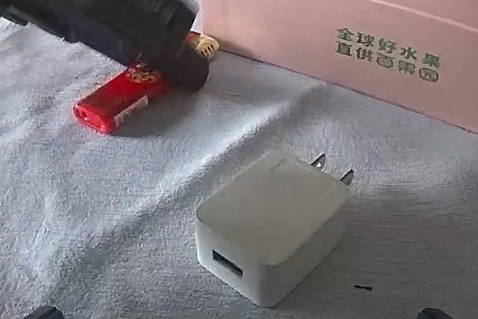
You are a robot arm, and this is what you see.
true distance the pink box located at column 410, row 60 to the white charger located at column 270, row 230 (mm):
113
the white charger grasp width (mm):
49
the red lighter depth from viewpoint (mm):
226
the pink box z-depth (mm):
222
